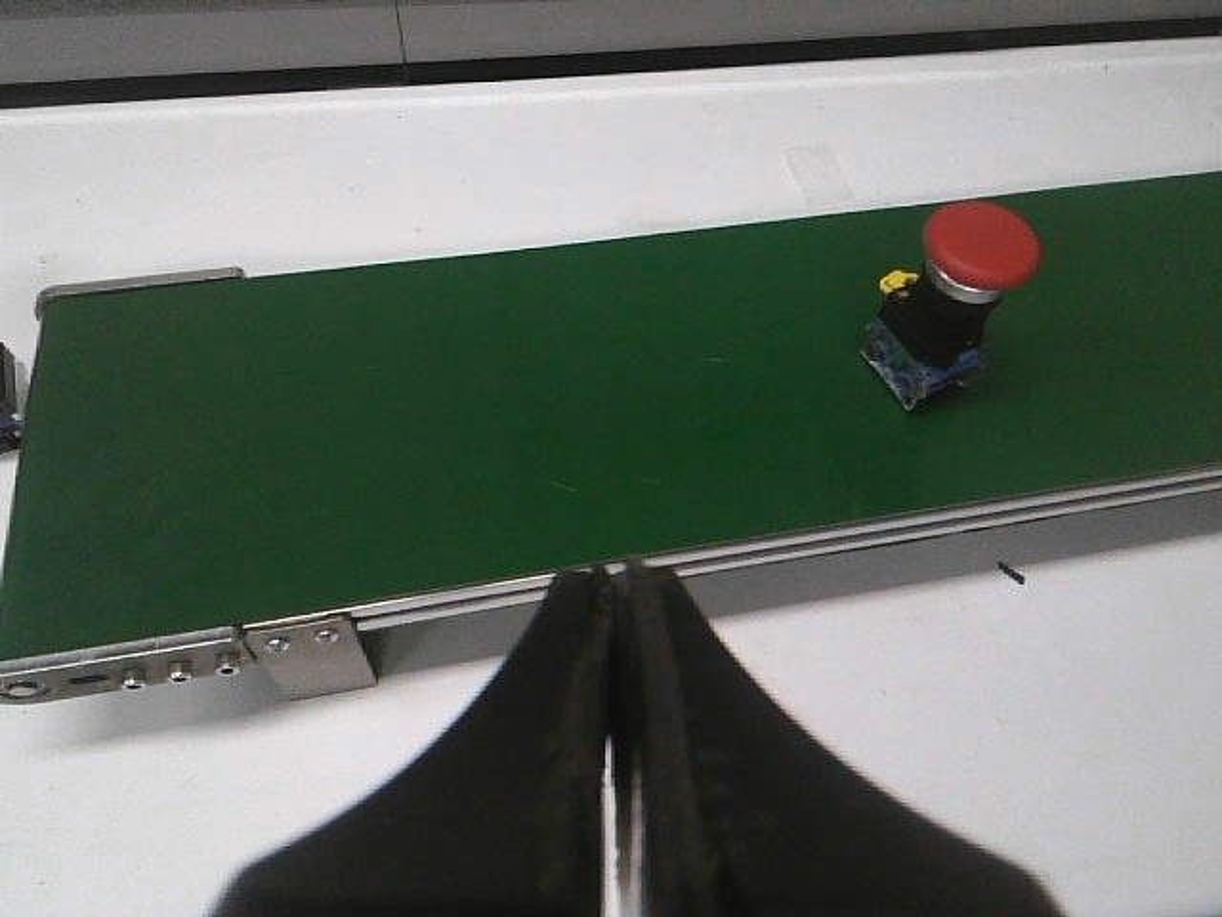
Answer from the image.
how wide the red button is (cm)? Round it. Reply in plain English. Approximately 4 centimetres.
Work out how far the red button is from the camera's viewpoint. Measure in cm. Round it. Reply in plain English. The depth is 31 centimetres.
